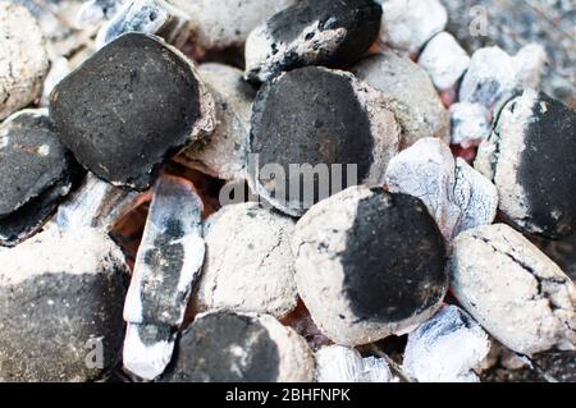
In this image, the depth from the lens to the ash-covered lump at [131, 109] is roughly 40.1 cm.
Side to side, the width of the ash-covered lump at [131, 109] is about 5.4 cm.
